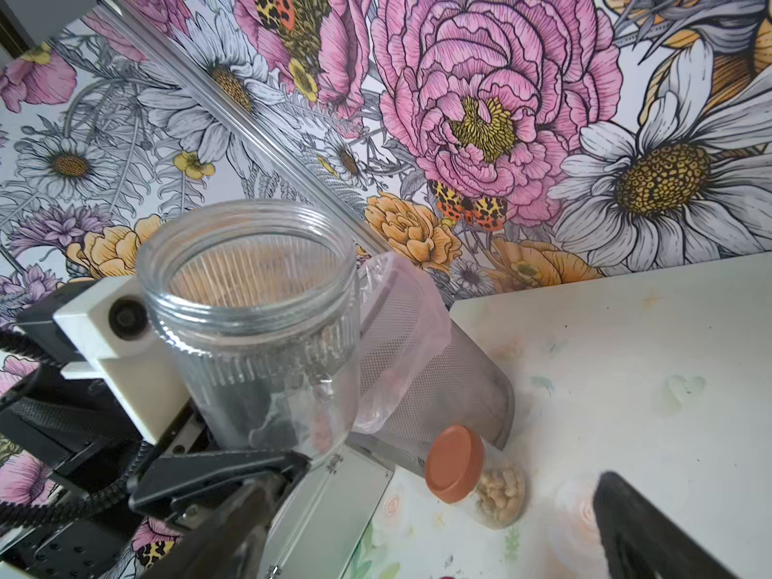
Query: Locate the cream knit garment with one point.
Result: Not found.
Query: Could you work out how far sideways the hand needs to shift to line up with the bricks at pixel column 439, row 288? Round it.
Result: Can't see any bricks.
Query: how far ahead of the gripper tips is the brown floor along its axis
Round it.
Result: Not in frame.
